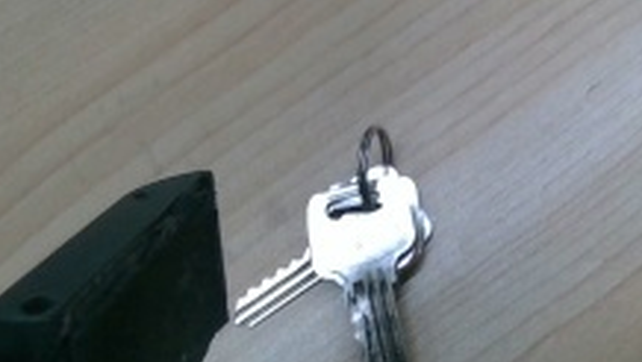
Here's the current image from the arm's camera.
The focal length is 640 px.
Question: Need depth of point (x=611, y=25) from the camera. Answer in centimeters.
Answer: ~15.4 cm

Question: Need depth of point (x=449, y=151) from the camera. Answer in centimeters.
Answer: ~15.7 cm

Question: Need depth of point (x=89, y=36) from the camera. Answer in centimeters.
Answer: ~19.6 cm

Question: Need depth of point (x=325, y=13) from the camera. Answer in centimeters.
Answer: ~17.7 cm

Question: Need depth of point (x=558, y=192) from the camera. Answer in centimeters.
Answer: ~14.7 cm

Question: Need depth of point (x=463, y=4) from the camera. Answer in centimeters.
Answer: ~16.7 cm

